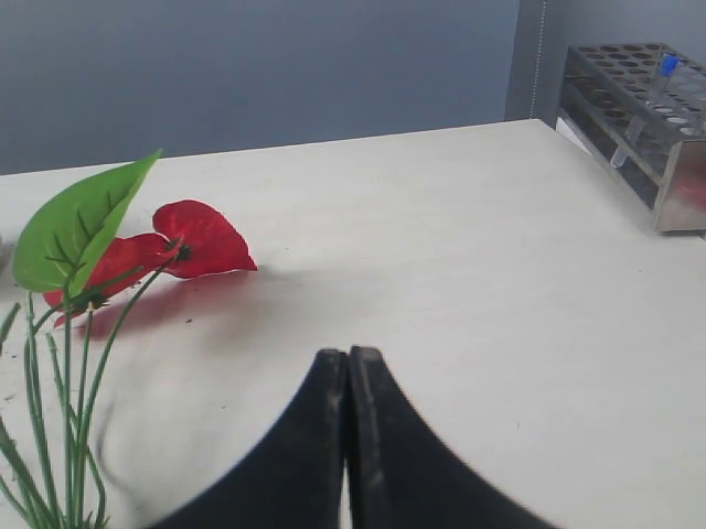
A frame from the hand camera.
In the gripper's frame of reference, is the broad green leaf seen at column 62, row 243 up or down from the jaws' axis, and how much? 1.4 inches down
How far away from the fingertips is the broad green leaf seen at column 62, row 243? approx 9.8 inches
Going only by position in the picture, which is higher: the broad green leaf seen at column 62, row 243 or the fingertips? the broad green leaf seen at column 62, row 243
